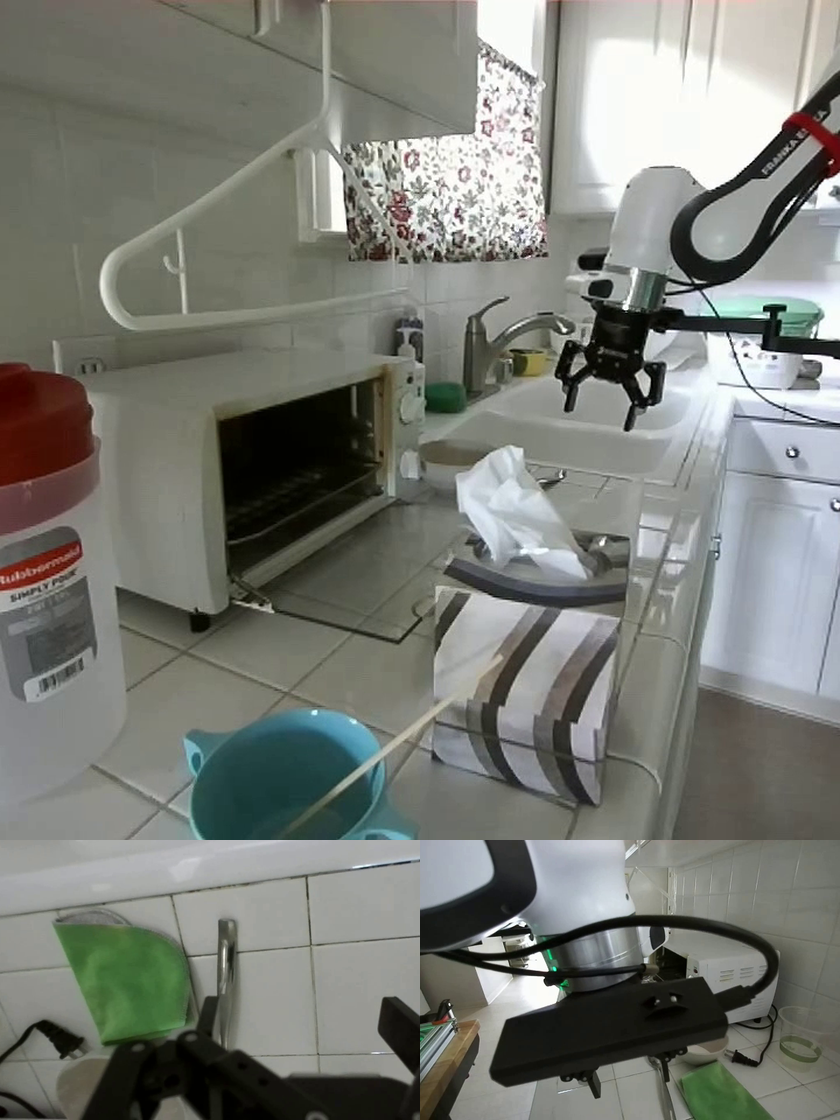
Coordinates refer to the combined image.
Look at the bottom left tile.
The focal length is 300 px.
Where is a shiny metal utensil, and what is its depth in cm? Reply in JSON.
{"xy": [226, 948], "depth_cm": 25.7}
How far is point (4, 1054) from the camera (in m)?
0.343
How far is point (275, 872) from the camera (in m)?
0.232
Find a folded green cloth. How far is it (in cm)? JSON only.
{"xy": [132, 981], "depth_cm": 26.6}
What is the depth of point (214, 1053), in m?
0.101
